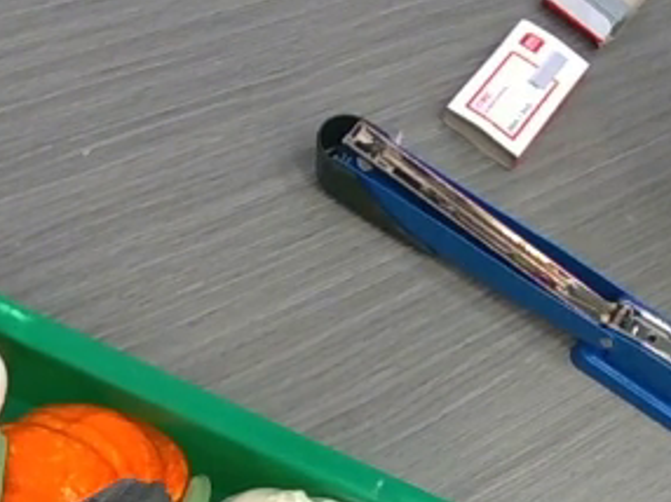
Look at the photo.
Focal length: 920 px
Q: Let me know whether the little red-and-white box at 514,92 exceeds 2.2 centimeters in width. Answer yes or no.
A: Yes.
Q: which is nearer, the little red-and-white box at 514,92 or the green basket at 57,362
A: The green basket.
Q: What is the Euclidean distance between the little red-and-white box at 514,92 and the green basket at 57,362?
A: 24.0 centimeters.
